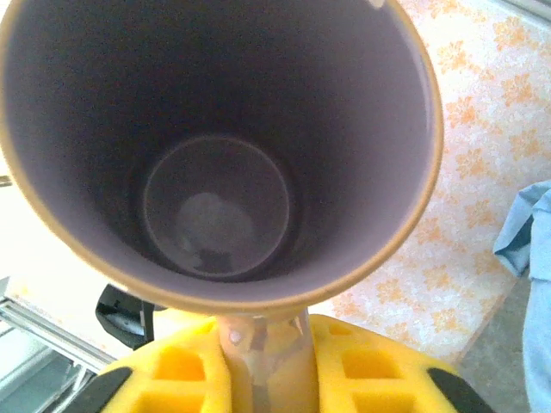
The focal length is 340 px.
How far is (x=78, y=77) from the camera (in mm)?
78

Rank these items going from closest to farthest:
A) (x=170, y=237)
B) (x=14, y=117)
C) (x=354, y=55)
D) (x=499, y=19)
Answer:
(x=14, y=117), (x=354, y=55), (x=170, y=237), (x=499, y=19)

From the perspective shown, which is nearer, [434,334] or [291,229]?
[291,229]

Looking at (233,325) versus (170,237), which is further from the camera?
(170,237)

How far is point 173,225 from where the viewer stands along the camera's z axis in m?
0.137

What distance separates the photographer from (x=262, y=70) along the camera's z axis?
11.0cm

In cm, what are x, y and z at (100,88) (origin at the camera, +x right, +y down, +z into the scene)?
(-4.7, -3.1, 8.8)

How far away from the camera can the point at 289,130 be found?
5.06 inches

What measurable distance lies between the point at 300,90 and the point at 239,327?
76 millimetres

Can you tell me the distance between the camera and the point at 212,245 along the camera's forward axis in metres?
0.139

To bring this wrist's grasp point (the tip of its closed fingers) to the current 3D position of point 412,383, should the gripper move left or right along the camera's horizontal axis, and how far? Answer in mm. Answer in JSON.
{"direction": "right", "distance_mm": 23}

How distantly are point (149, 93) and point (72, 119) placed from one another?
0.036 meters

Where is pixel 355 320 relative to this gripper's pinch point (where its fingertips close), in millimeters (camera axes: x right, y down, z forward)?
(155, 204, 594)

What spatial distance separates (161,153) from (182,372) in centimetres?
9.1

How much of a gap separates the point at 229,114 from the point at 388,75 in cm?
7.1

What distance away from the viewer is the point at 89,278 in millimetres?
764

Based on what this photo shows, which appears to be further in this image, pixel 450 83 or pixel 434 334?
pixel 434 334

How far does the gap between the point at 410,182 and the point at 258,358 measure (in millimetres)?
48

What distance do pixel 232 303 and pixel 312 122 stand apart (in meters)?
0.080

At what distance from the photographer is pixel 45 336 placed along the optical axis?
0.777 m

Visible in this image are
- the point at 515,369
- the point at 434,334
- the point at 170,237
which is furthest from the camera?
the point at 434,334

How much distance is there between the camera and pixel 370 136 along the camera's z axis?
0.091 m

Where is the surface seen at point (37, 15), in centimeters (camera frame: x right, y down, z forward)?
(-4.4, -3.4, 6.1)

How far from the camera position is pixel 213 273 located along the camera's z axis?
5.35 inches

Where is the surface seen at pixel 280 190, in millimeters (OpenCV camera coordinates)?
(1, -6, 145)

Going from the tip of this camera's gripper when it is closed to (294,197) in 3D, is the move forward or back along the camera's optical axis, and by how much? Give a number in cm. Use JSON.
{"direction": "forward", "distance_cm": 4.8}

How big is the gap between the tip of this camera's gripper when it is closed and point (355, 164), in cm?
5.2
